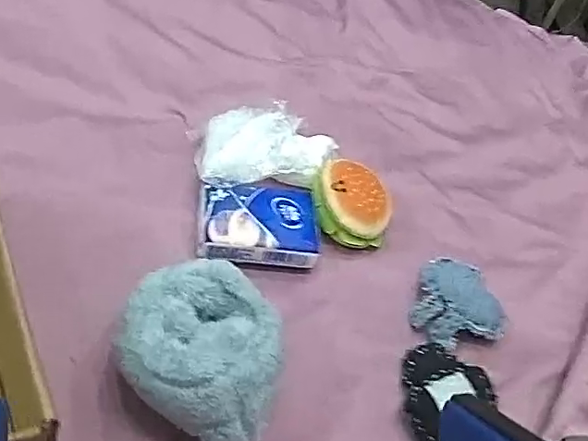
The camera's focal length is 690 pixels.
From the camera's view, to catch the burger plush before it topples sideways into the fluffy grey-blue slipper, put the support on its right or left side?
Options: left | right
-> left
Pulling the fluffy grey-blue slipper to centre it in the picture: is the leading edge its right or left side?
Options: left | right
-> right
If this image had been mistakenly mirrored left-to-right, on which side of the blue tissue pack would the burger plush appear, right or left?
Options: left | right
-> left
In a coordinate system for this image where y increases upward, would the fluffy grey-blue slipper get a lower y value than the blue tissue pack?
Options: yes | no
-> yes
